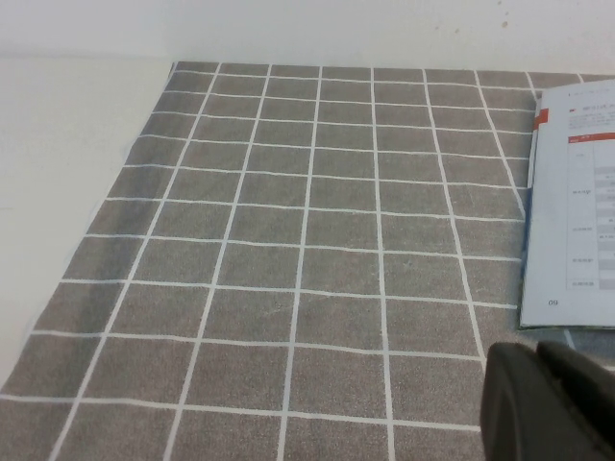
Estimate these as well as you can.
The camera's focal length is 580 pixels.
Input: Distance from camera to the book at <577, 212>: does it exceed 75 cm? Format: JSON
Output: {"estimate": false}
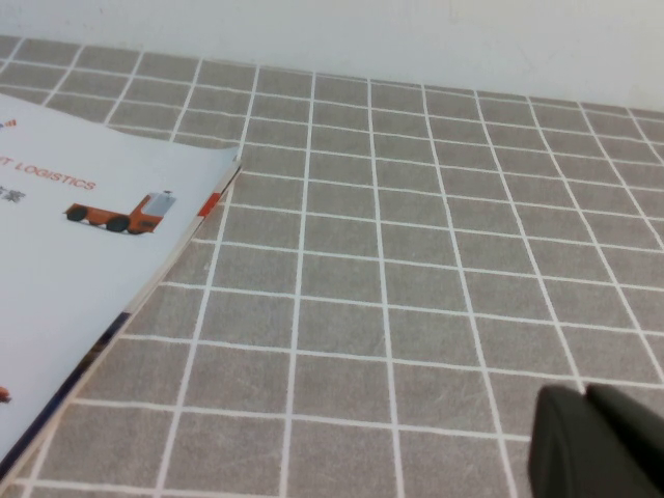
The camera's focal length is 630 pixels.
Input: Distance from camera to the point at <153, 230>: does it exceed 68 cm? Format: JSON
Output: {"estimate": false}
